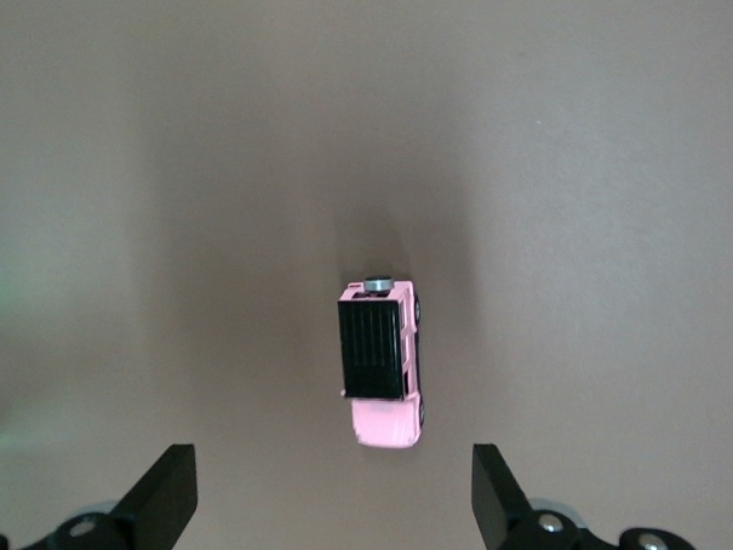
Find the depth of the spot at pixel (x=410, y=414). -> 0.333 metres
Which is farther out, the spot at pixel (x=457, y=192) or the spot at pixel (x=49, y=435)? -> the spot at pixel (x=49, y=435)
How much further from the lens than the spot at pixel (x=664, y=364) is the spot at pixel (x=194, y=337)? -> 0.095 metres
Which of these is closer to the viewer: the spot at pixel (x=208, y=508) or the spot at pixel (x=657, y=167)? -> the spot at pixel (x=657, y=167)
